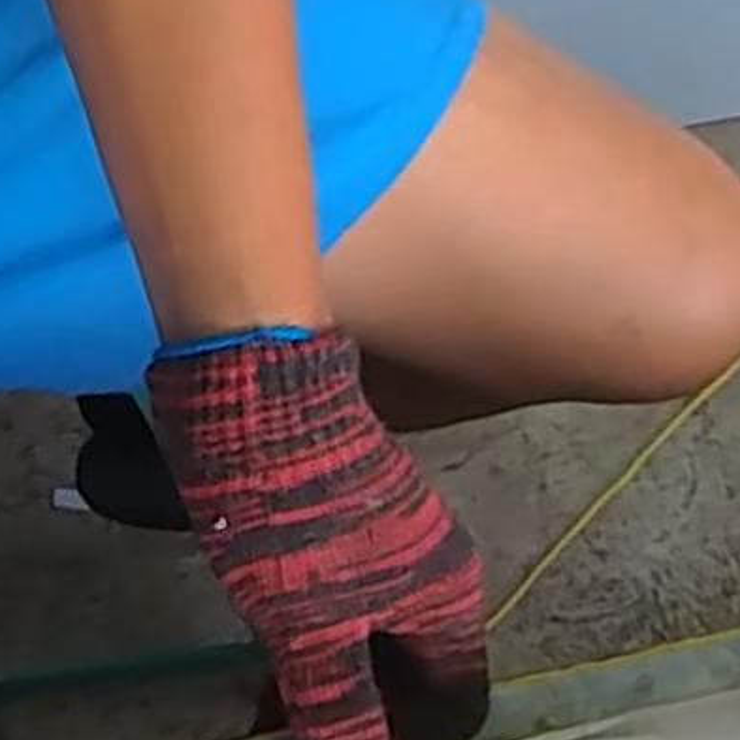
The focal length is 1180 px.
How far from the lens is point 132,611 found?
115.3cm

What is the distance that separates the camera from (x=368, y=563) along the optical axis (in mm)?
324

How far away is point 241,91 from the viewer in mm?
334

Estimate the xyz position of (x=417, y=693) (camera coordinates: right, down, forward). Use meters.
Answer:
(0.014, 0.096, 0.345)

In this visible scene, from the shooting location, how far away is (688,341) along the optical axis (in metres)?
0.48

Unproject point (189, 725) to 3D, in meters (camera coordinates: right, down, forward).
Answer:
(-0.170, 0.335, 1.076)

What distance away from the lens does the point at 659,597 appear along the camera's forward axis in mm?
1168

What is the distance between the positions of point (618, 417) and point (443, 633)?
0.94m

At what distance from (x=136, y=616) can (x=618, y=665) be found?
847 mm

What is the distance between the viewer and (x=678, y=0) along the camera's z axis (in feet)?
4.14

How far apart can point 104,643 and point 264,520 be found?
34.29 inches

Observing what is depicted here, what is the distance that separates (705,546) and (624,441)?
0.14 m

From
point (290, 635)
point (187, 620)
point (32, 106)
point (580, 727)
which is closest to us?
point (290, 635)

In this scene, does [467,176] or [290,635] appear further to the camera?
[467,176]

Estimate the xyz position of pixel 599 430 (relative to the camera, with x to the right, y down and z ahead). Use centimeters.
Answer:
(23.9, 6.5, 125.5)

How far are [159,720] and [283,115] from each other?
2.814 feet

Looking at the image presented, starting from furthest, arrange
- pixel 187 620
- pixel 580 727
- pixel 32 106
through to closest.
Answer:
1. pixel 187 620
2. pixel 32 106
3. pixel 580 727

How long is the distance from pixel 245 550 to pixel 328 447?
1.42 inches

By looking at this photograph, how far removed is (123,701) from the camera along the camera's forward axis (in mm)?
1083

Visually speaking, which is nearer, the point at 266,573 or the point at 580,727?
the point at 266,573

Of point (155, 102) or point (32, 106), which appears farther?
point (32, 106)

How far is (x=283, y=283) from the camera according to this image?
328 mm

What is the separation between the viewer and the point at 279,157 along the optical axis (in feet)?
1.10
